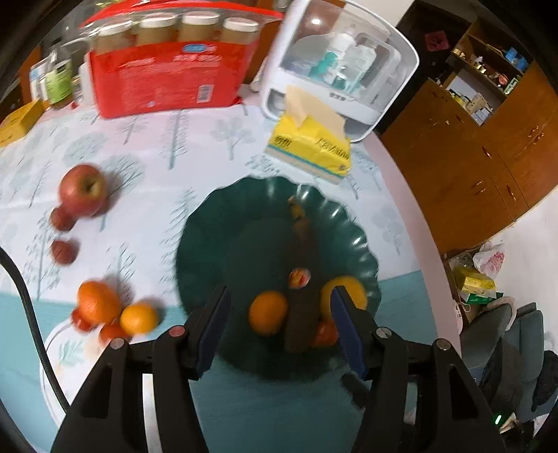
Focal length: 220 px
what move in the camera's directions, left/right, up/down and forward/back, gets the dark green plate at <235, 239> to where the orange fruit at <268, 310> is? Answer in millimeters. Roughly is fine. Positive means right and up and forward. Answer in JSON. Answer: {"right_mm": 39, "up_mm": -61, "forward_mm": -60}
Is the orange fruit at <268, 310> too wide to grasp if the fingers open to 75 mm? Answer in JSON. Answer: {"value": false}
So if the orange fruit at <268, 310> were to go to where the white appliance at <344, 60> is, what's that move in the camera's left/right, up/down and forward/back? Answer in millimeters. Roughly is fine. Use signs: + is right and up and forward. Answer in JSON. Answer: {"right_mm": 141, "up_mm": 416, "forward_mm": 127}
